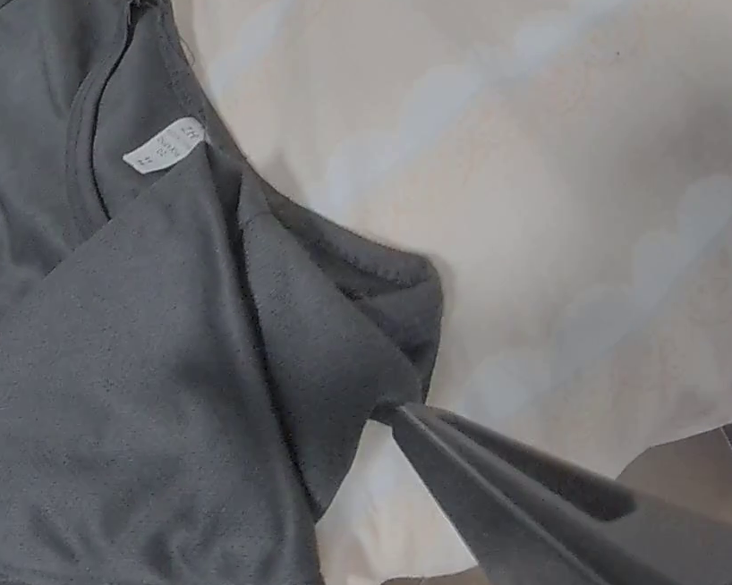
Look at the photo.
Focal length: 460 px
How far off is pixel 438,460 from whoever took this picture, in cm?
Around 9.3 centimeters.

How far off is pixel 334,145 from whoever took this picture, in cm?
Around 14.7 centimeters.

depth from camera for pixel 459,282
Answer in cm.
Around 14.1 centimeters.

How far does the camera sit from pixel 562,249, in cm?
Around 14.0 centimeters.

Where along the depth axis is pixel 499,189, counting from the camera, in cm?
Around 14.3 centimeters.

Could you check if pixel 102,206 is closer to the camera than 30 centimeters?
Yes.

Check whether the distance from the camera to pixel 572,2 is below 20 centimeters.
Yes.

